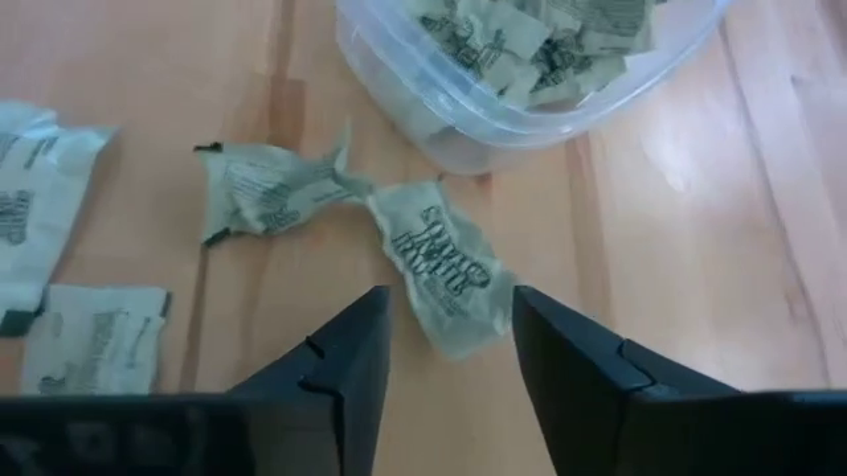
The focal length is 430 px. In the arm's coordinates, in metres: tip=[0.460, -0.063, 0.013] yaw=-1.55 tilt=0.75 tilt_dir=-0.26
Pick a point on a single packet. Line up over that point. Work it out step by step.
Single packet: pixel (445, 270)
Where the gripper would land: (445, 318)
Gap right in the image ≈ 0.000 m
Gap up in the image ≈ 0.015 m
Image right, in the arm's axes = (cos(yaw), sin(yaw)) = (cos(-1.55), sin(-1.55)) = (0.021, -1.000)
Image up, in the arm's axes = (-sin(yaw), cos(yaw)) = (1.000, 0.021)
Move = gap right * image right + gap up * image up = 0.000 * (0.021, -1.000) + 0.015 * (1.000, 0.021) = (0.015, 0.000) m
Goal = tip + move = (0.460, -0.063) + (0.015, 0.000) = (0.475, -0.063) m
Length of the move = sqrt(0.015^2 + 0.000^2) = 0.015 m
Already lined up (within 0.02 m)? 0.015 < 0.02, so yes
